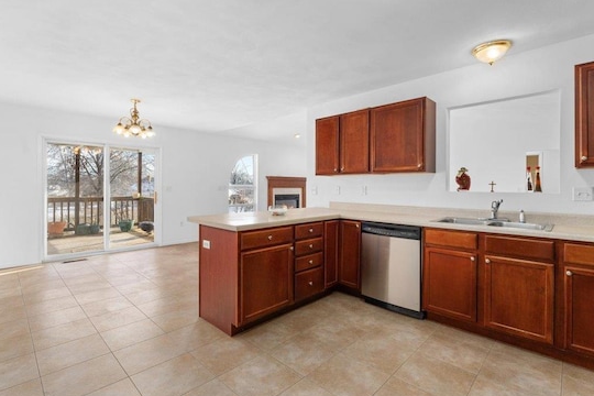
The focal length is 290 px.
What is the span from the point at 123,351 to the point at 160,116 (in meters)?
3.98

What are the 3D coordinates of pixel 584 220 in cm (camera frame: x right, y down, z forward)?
(234, 18, 240)

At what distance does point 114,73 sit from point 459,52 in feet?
11.5

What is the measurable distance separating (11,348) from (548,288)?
13.0 feet

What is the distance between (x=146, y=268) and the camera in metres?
4.35

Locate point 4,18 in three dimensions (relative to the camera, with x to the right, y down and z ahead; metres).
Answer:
(-2.14, -1.32, 2.07)

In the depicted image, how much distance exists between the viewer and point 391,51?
2638mm

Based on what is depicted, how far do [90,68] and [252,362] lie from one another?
3237 millimetres

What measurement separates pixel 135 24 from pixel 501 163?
3.57 metres

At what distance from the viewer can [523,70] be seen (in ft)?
8.77

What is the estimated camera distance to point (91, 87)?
3.55 meters

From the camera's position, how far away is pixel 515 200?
274cm

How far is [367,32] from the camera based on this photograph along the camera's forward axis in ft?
7.61

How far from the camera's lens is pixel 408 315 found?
2.81 m

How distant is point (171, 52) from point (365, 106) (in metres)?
2.37

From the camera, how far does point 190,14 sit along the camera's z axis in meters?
2.06

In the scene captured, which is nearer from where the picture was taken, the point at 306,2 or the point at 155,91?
the point at 306,2

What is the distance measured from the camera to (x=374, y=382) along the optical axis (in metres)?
1.89

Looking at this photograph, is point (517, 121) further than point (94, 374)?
Yes

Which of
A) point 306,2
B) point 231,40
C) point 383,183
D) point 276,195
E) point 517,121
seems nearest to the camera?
point 306,2

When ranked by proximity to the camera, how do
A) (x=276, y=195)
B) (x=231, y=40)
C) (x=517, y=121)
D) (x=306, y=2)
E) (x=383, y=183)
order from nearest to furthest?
(x=306, y=2) < (x=231, y=40) < (x=517, y=121) < (x=383, y=183) < (x=276, y=195)

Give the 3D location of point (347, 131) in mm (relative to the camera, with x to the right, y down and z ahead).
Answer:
(612, -823, 3560)

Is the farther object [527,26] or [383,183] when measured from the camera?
[383,183]
